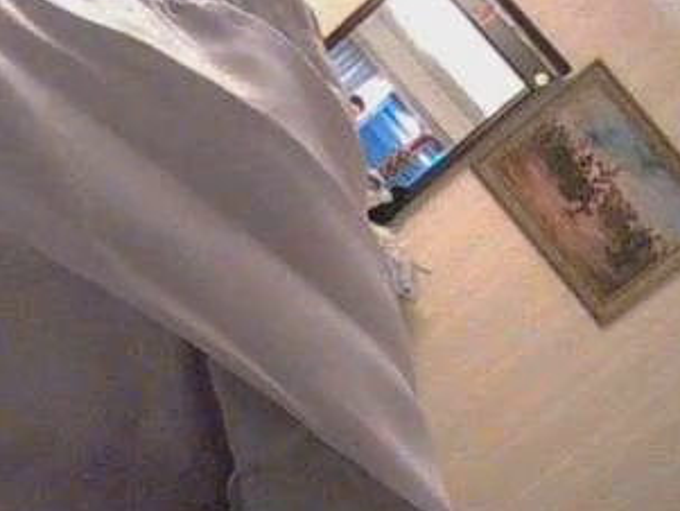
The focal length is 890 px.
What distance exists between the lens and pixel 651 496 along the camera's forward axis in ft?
11.547

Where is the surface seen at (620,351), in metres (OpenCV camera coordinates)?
(1.101, 0.386, 3.550)

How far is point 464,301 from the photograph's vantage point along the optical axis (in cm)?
361.8

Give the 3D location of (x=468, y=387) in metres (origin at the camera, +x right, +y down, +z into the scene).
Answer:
(0.520, 0.542, 3.605)

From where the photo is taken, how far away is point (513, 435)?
3.581 meters

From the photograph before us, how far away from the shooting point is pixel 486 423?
3.592 meters

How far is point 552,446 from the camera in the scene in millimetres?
3564

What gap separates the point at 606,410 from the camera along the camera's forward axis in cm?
354.7

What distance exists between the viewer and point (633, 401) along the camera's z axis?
11.612 ft

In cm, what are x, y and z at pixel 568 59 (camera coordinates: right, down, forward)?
(87.7, -74.7, 360.5)

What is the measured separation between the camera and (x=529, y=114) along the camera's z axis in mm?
3602

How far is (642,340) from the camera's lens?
354.5 centimetres
